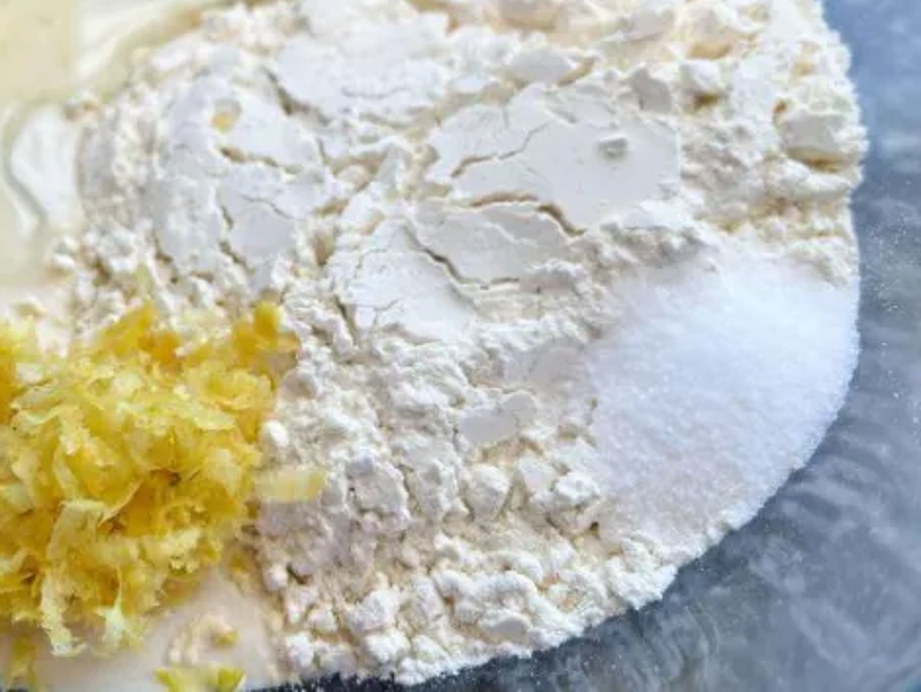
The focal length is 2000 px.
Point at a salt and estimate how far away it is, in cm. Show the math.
Location: (714, 395)
Edge pixels: (616, 536), (808, 269)
Size in pixels = sqrt((808 - 616)^2 + (536 - 269)^2) = 329 px
Real size: about 4.2 cm
Depth = focal length * real size / size in pixels = 2000 * 4.2 / 329 = 25.5 cm
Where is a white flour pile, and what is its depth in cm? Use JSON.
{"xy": [502, 263], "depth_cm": 26.6}
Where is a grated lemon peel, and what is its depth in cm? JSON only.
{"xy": [73, 475], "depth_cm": 24.8}
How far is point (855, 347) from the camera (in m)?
0.27
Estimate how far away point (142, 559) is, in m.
0.25
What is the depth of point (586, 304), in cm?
26.0
